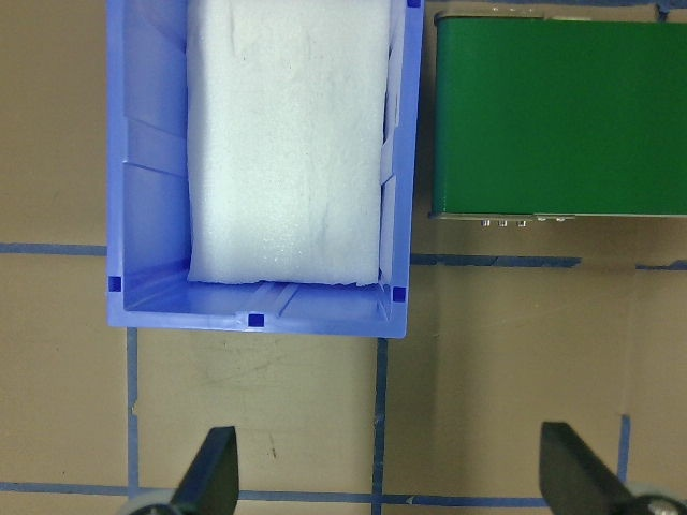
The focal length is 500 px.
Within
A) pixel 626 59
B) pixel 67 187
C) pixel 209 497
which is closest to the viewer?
pixel 209 497

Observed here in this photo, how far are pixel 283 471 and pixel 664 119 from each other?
45.5cm

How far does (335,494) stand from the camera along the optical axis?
0.489m

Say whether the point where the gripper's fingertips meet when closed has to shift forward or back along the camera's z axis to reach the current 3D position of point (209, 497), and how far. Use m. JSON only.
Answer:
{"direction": "back", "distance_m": 0.042}

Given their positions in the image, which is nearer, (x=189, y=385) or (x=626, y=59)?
(x=626, y=59)

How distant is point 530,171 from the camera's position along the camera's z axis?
388mm

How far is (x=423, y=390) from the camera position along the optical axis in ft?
1.576

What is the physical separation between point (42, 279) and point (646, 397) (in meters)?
0.592

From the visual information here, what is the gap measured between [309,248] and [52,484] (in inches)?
13.87

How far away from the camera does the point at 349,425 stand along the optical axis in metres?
0.483

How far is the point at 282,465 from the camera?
1.598 feet

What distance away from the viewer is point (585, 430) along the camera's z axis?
1.589ft

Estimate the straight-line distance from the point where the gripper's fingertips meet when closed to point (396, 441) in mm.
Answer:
348

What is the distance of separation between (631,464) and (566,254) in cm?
21.9

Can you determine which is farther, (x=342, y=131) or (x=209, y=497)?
(x=342, y=131)

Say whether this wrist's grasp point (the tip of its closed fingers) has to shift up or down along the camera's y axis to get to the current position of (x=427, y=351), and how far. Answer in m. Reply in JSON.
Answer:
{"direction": "down", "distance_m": 0.031}

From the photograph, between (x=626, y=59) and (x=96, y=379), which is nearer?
(x=626, y=59)

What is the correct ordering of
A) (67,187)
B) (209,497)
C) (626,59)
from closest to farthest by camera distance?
(209,497)
(626,59)
(67,187)

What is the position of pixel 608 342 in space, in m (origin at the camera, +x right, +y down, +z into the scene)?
(0.251, 0.080, 0.477)

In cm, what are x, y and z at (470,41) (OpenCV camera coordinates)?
(9.5, -16.7, 38.1)

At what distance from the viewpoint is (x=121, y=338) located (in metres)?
0.477

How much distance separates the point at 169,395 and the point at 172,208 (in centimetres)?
19.1

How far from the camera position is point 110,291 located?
33.4 centimetres

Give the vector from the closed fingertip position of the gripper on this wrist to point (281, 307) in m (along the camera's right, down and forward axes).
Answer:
(-0.059, -0.023, 0.202)

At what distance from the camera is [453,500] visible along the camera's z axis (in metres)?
0.489

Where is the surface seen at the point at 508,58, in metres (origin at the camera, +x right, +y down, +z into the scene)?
(0.124, -0.154, 0.382)

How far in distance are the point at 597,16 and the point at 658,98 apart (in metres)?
0.116
